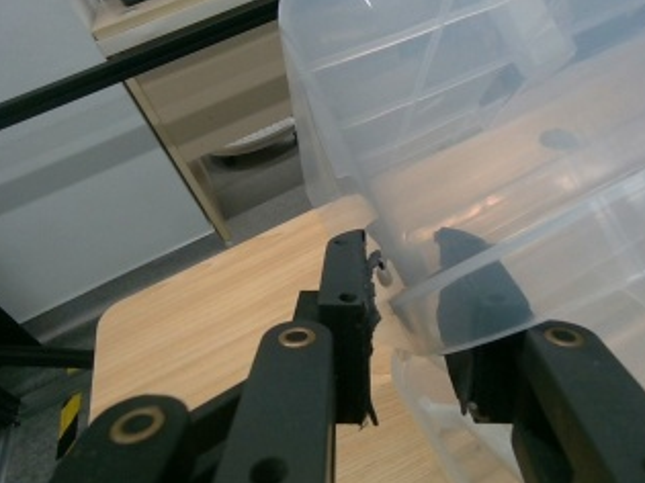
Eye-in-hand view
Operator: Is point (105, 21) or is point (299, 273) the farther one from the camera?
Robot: point (105, 21)
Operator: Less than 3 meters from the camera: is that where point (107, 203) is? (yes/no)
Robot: yes
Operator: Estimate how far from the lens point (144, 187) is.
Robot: 1.38 meters
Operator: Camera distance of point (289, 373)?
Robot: 0.06 meters
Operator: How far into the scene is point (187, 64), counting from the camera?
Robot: 1.29 meters
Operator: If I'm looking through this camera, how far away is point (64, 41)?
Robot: 1.15 meters
